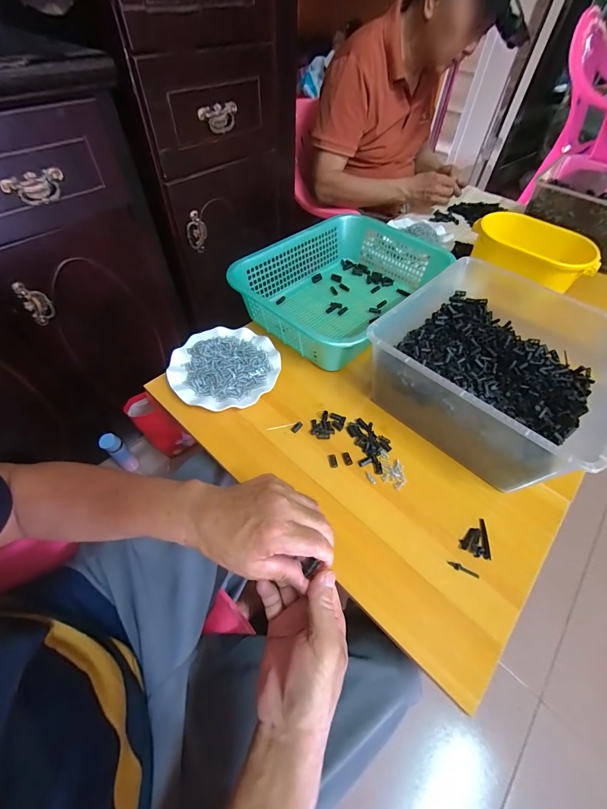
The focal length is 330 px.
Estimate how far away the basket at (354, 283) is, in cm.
67.6
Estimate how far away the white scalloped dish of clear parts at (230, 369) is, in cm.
56.8
